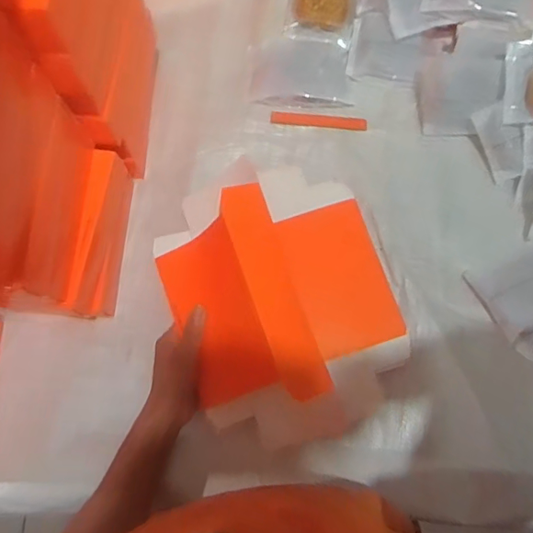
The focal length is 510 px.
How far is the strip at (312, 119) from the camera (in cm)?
63.5
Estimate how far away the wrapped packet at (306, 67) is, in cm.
62.8
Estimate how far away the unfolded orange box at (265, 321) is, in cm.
52.8
